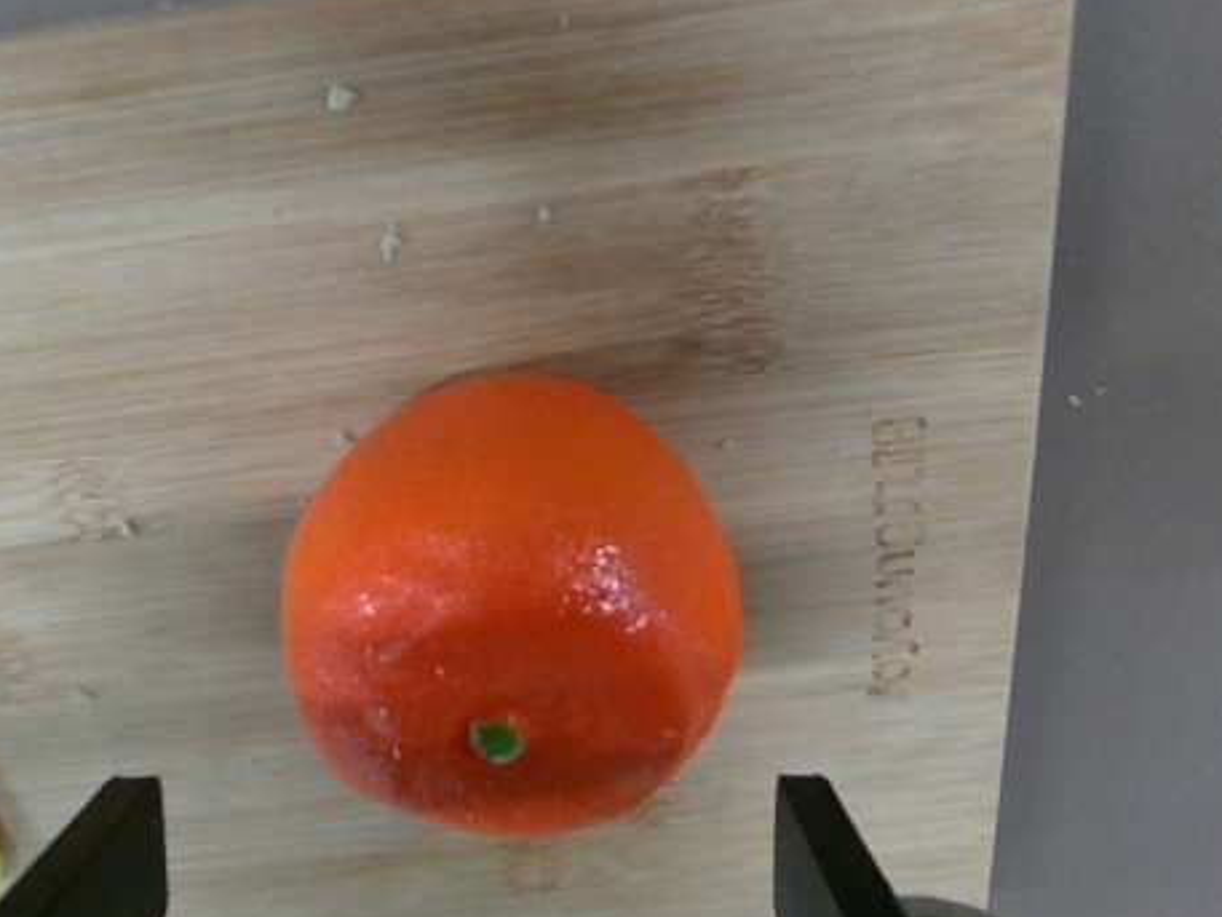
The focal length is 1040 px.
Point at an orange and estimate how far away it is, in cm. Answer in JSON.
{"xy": [514, 605], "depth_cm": 14.1}
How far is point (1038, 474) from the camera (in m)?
0.21
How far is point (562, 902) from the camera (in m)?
0.25
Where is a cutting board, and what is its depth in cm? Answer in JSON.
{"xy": [477, 156], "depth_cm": 16.7}
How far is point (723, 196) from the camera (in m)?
0.17
